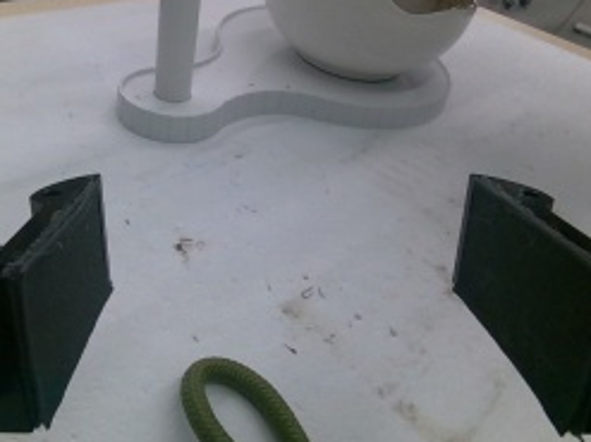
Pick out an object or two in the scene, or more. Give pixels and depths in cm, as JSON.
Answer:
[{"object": "white egg-shaped bowl", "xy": [352, 20], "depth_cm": 29.0}]

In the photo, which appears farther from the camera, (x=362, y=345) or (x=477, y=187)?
(x=362, y=345)

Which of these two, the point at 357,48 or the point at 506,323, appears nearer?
the point at 506,323

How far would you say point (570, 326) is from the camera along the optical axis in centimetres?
8.2

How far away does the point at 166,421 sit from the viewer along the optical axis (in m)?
0.15

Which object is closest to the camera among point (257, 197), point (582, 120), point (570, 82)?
point (257, 197)

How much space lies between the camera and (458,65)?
44.1cm

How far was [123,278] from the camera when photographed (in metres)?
0.19

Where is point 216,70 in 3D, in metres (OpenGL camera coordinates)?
(-0.049, 0.092, -0.310)

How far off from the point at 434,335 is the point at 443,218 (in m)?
0.08

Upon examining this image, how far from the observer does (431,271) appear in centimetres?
23.4

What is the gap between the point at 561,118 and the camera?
1.312 ft

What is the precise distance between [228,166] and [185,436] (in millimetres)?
140

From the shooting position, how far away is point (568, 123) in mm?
395

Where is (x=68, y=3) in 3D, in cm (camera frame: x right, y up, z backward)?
(-17.4, 16.6, -37.3)

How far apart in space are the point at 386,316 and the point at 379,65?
0.17 meters

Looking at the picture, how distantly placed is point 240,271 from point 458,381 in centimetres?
8.8

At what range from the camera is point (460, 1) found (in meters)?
0.31
